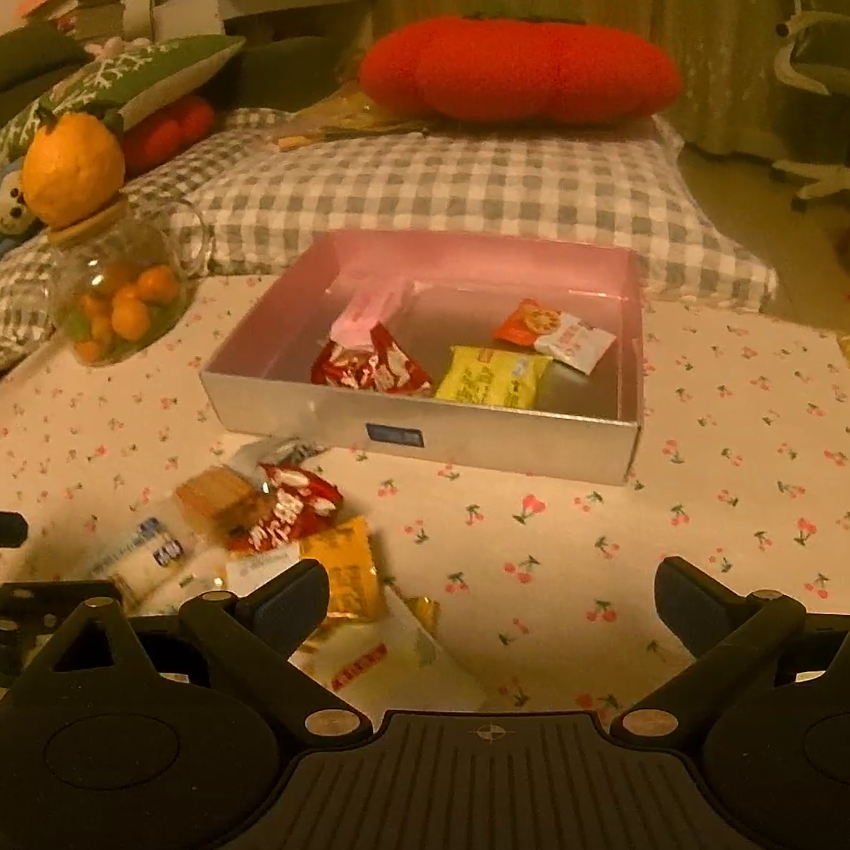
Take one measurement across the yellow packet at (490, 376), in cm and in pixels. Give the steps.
Real size ≈ 5.4 cm
Endpoints: (447, 372), (538, 382)
Size in the image = √((538 − 447)² + (382 − 372)²) = 92 px
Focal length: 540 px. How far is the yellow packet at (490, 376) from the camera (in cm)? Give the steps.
Depth = focal length × real size ÷ size in the image = 540 × 5.4 ÷ 92 = 31.7 cm
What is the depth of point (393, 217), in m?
0.438
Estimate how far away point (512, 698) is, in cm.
20.7
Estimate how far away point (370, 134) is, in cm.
55.1
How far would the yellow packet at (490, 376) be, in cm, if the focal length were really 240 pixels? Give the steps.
Depth = focal length × real size ÷ size in the image = 240 × 5.4 ÷ 92 = 14.1 cm
